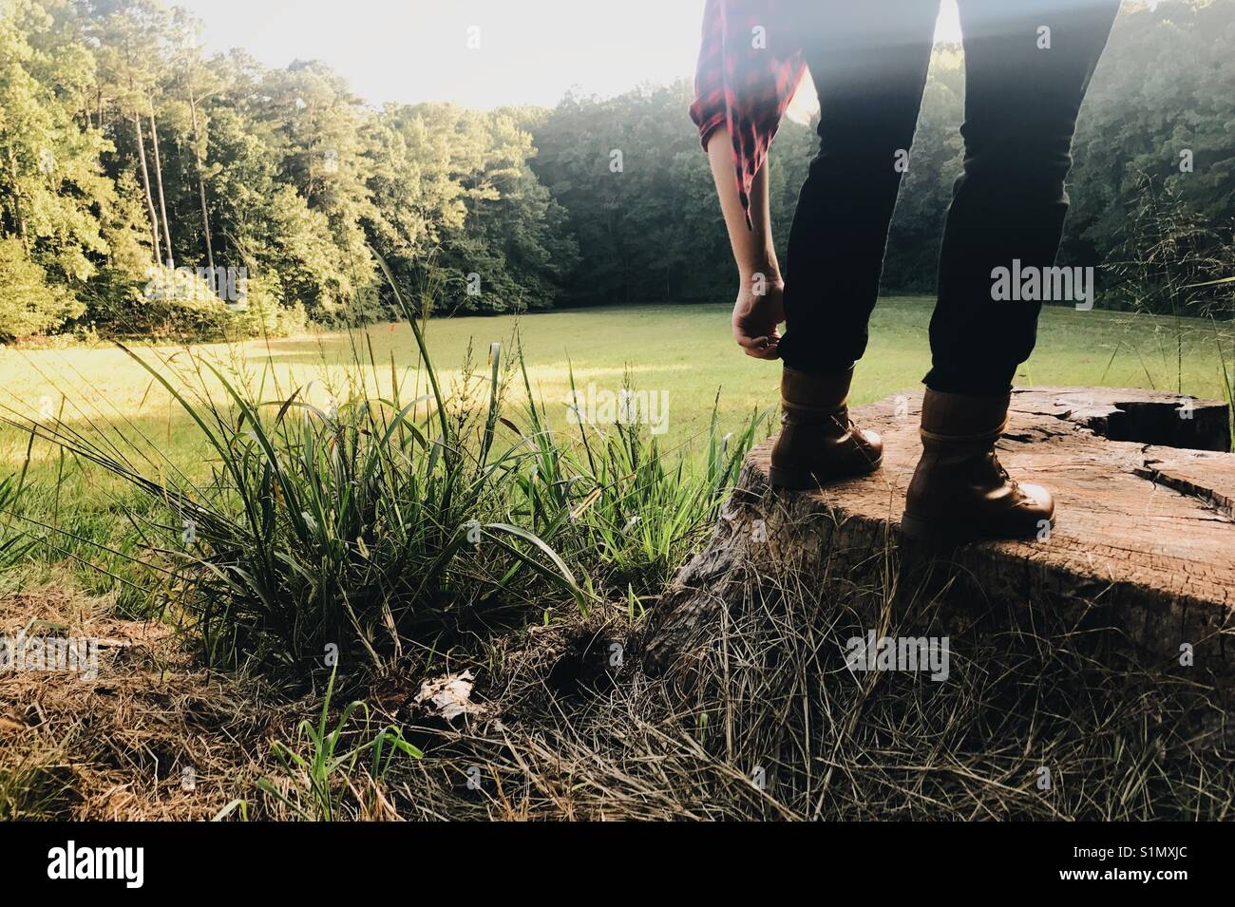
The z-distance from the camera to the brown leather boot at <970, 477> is 146.5 centimetres.
